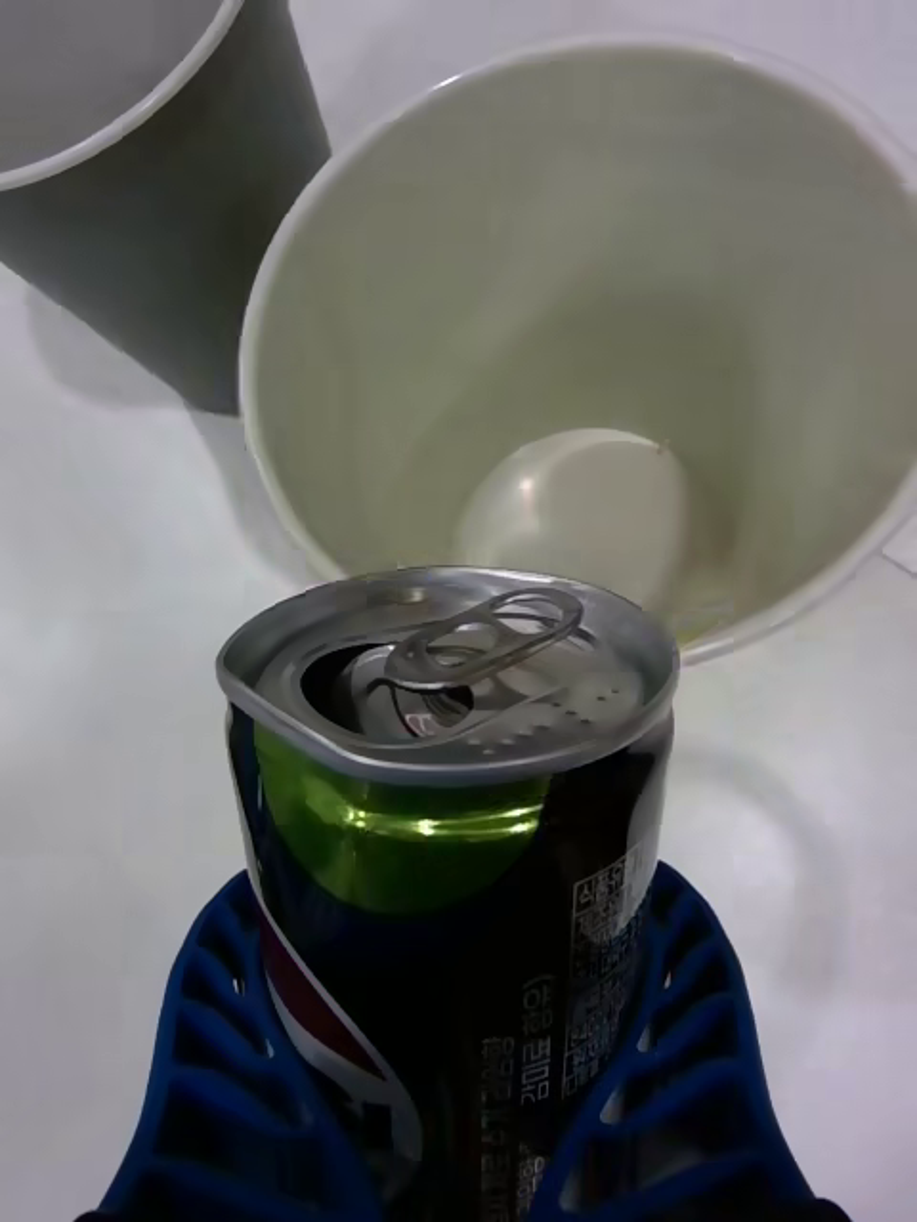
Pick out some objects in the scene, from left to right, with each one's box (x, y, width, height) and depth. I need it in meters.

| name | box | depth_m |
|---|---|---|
| gray bin | [0, 0, 329, 412] | 0.286 |
| white bin | [243, 44, 674, 615] | 0.340 |

